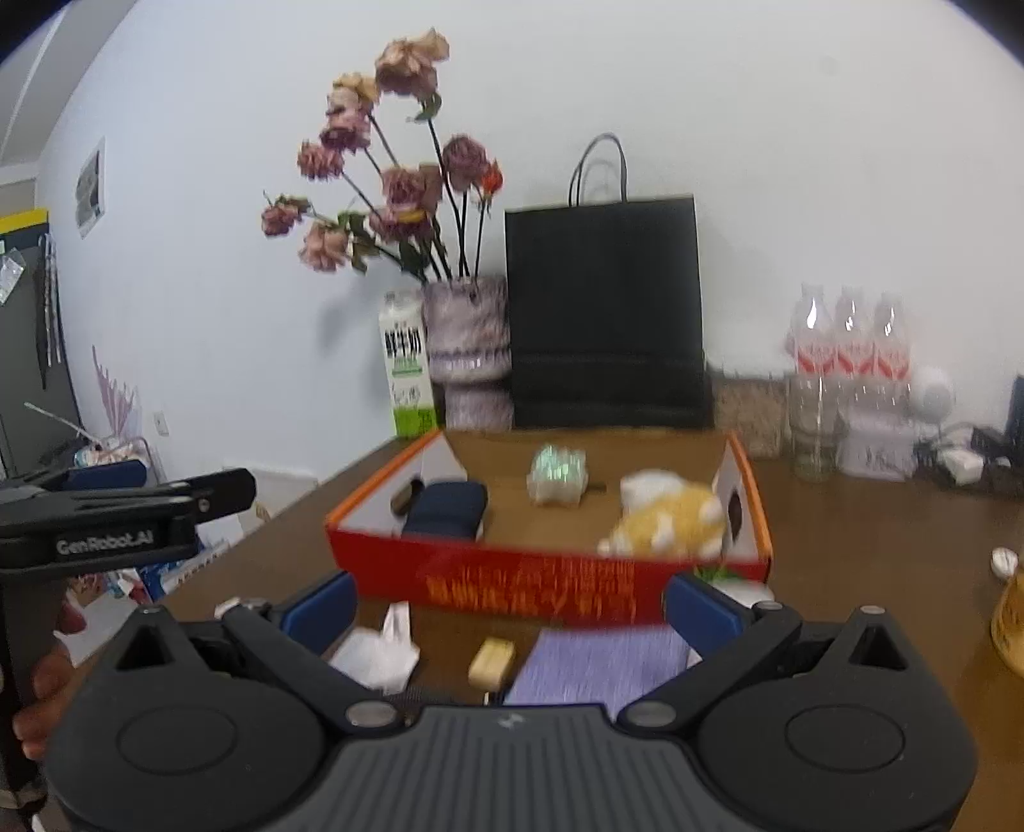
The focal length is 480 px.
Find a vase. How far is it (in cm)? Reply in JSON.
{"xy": [464, 316], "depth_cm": 62.7}
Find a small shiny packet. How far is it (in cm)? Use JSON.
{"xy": [556, 478], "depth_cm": 47.1}
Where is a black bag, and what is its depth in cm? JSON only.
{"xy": [602, 281], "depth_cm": 55.2}
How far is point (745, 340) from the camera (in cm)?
60.3
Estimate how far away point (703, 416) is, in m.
0.560
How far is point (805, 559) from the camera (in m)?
0.356
